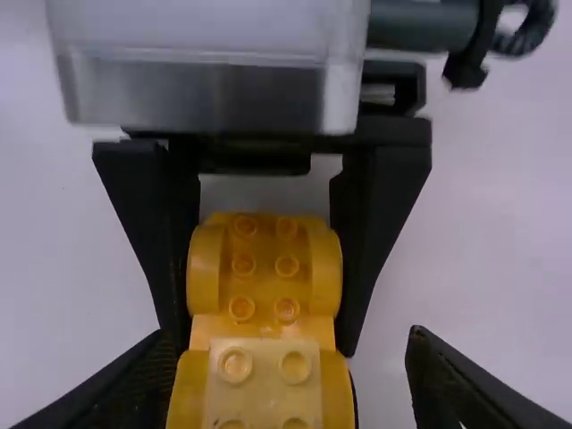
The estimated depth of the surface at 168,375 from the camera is 0.090 m.
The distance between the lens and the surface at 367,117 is 0.102 m.
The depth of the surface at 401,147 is 0.104 m.
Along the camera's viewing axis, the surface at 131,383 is 0.071 m out.
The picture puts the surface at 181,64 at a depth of 0.060 m.
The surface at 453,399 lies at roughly 0.069 m from the camera.
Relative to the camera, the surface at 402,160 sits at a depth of 0.105 m.
